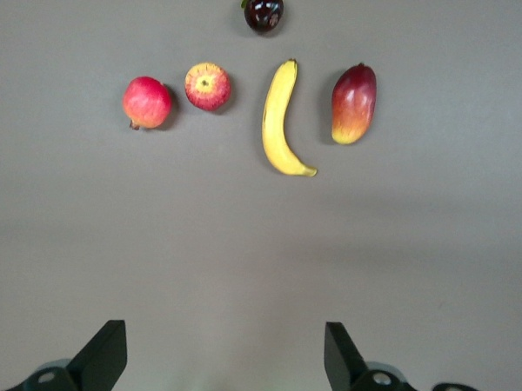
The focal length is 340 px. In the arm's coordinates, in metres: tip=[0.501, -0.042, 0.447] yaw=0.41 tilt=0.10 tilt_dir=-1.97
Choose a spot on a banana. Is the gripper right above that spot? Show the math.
Banana: pixel (280, 116)
Where the gripper would land: (259, 207)
Offset right in the image: about 0.039 m
Offset up in the image: about 0.152 m
Image right, in the arm's axes = (cos(yaw), sin(yaw)) = (cos(0.41), sin(0.41)) = (0.917, 0.399)
Image up, in the arm's axes = (-sin(yaw), cos(yaw)) = (-0.399, 0.917)
Move = offset right * image right + offset up * image up = 0.039 * (0.917, 0.399) + 0.152 * (-0.399, 0.917) = (-0.025, 0.155) m
New position = tip + move = (0.501, -0.042) + (-0.025, 0.155) = (0.476, 0.113) m
Distance to move = sqrt((-0.025)^2 + 0.155^2) = 0.157 m
Lined up (within 0.02 m)? 0.157 >= 0.02, so no
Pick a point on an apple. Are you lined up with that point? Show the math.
Apple: pixel (208, 86)
Where the gripper would land: (259, 207)
Offset right in the image: about -0.071 m
Offset up in the image: about 0.198 m
Image right, in the arm's axes = (cos(yaw), sin(yaw)) = (cos(0.41), sin(0.41)) = (0.917, 0.399)
Image up, in the arm's axes = (-sin(yaw), cos(yaw)) = (-0.399, 0.917)
Move = offset right * image right + offset up * image up = -0.071 * (0.917, 0.399) + 0.198 * (-0.399, 0.917) = (-0.144, 0.153) m
New position = tip + move = (0.501, -0.042) + (-0.144, 0.153) = (0.357, 0.111) m
Distance to move = sqrt((-0.144)^2 + 0.153^2) = 0.210 m
Lined up (within 0.02 m)? 0.210 >= 0.02, so no
